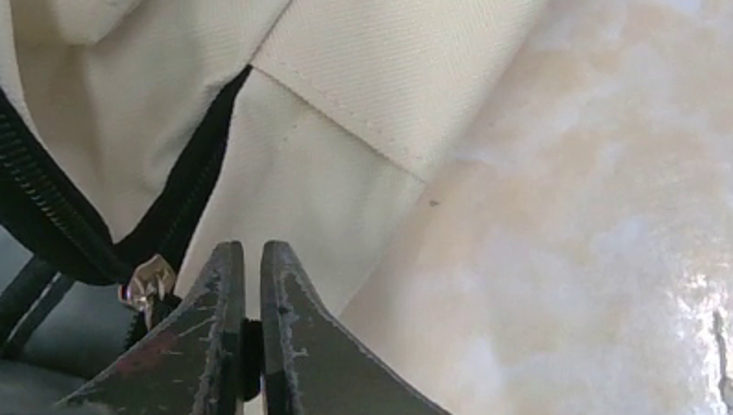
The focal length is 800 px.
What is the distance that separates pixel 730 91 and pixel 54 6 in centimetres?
16.2

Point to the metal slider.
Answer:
(148, 290)

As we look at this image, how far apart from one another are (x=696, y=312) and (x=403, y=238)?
72mm

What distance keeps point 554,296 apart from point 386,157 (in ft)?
0.19

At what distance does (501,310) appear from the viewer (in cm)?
20.7

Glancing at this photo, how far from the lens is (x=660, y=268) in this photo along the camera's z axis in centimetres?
20.2

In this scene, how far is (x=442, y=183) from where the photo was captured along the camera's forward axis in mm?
214

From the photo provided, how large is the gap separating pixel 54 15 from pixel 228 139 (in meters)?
0.04

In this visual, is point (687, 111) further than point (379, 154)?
Yes

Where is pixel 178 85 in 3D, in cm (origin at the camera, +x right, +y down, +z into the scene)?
(-4.2, -2.7, 17.1)

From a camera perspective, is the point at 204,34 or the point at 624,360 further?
the point at 624,360

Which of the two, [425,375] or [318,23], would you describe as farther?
[425,375]

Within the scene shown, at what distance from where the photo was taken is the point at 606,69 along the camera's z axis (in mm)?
212

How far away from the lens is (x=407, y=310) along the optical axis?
21.1cm

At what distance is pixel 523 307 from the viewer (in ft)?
0.68

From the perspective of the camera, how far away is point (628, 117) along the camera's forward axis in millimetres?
209

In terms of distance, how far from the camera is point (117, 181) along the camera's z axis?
0.17 metres

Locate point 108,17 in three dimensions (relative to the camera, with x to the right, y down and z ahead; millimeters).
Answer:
(-55, -40, 162)
